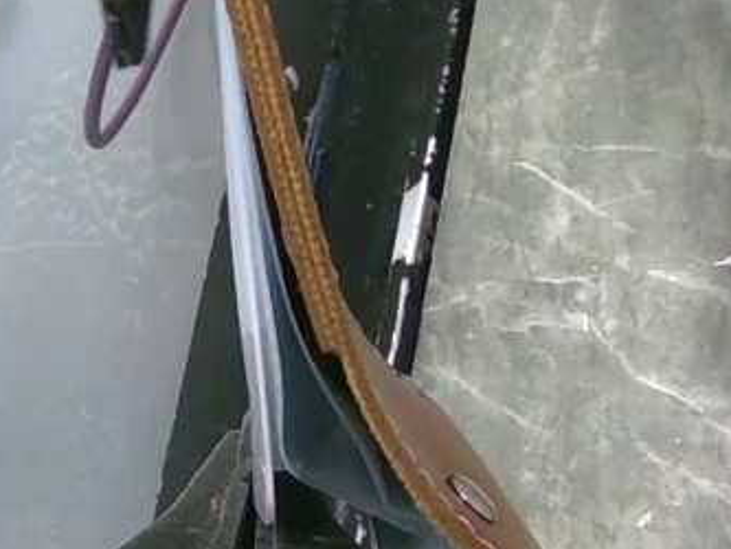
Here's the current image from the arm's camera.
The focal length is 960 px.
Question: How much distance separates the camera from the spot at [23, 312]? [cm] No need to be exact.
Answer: I'd estimate 54 centimetres.

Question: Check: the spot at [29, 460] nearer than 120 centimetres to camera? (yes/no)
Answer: yes

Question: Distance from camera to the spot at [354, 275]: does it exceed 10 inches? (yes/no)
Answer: yes

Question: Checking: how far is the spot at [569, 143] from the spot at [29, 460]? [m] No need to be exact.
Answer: Close to 0.33 metres.

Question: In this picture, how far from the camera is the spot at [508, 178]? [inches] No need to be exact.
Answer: Looks like 13 inches.

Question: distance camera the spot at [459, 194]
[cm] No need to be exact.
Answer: I'd say 33 centimetres.

